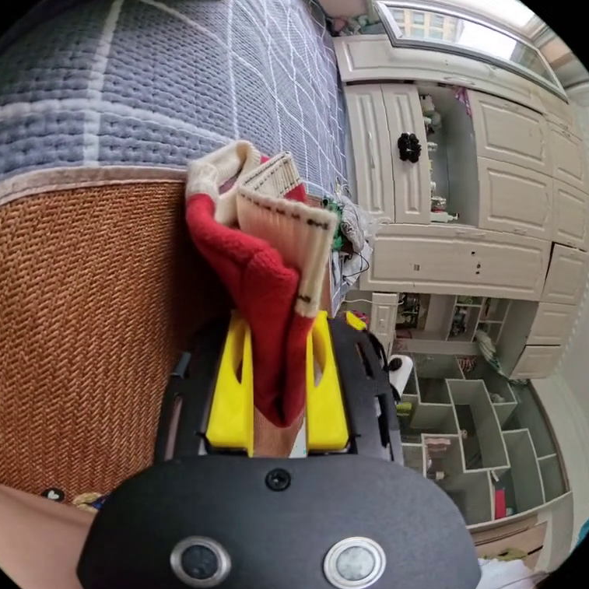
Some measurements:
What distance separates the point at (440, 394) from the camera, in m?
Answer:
Around 3.008 metres.
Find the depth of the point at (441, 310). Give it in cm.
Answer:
Around 358.0 centimetres.
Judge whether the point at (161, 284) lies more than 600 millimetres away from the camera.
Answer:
Nope.
